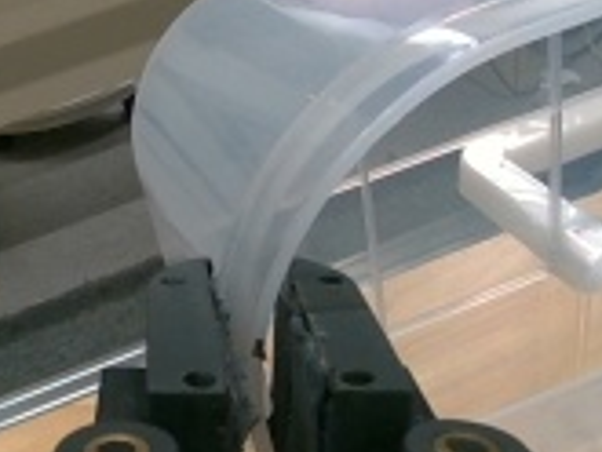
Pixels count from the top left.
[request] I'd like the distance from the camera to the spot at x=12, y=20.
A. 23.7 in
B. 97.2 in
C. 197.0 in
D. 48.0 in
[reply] D
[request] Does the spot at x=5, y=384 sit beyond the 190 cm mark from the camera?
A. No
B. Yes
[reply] A
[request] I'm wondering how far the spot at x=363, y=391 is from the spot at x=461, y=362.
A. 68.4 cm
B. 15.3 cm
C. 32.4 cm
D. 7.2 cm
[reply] B
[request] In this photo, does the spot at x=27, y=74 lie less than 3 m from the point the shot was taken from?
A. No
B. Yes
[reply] B
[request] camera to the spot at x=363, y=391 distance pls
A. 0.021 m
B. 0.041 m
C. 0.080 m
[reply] C
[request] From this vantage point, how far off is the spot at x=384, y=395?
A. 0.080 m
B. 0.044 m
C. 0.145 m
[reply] A
